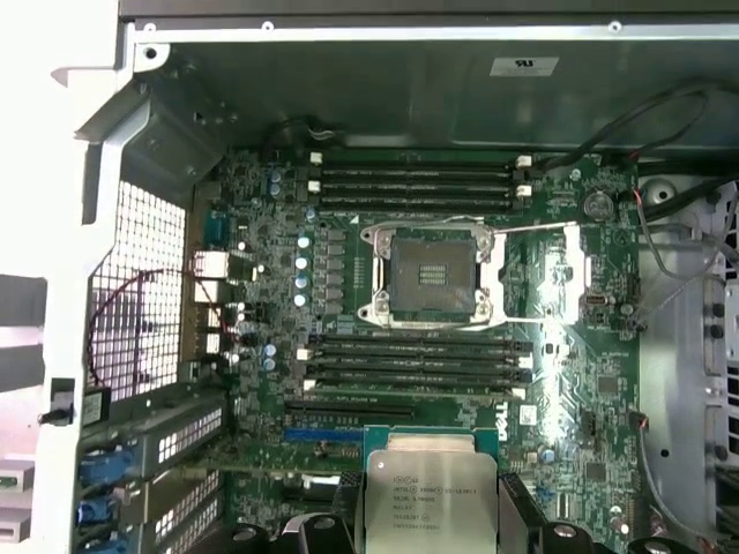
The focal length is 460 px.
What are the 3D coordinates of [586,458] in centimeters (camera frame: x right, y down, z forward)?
(14.8, 12.1, 31.0)

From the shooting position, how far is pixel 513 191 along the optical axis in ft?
1.036

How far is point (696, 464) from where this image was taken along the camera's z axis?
0.319 metres

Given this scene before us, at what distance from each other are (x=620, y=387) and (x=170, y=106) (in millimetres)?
326

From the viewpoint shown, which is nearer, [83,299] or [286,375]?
[83,299]

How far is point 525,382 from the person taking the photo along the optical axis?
0.298 m

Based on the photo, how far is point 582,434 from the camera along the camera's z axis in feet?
1.022

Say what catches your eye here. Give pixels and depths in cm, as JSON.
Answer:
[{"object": "green motherboard", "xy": [601, 382], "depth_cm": 31.3}, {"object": "cpu", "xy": [430, 500], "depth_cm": 14.0}]

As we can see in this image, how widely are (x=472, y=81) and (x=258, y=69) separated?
10.9 cm

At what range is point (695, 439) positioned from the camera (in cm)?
32.1

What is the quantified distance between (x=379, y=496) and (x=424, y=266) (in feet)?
0.660

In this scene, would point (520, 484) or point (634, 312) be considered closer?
point (520, 484)

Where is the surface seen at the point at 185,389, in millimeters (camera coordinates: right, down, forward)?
(-120, 70, 297)

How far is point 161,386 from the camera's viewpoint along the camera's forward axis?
0.895 feet

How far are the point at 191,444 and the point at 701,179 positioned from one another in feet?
1.305

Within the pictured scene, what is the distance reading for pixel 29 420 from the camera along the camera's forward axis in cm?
34.6

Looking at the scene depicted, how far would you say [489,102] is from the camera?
10.20 inches
